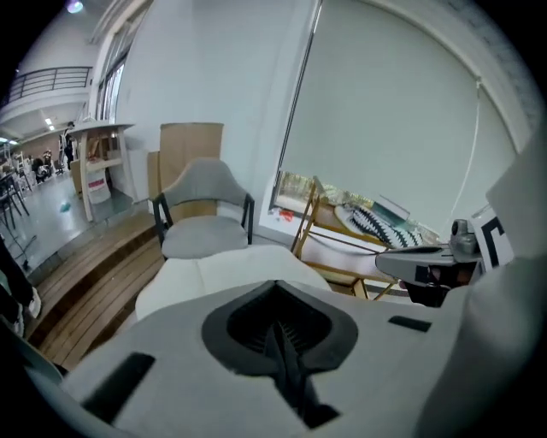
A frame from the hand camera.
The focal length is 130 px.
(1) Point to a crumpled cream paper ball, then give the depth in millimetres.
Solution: This image doesn't seem to have a crumpled cream paper ball in it.
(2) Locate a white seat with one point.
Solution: (214, 275)
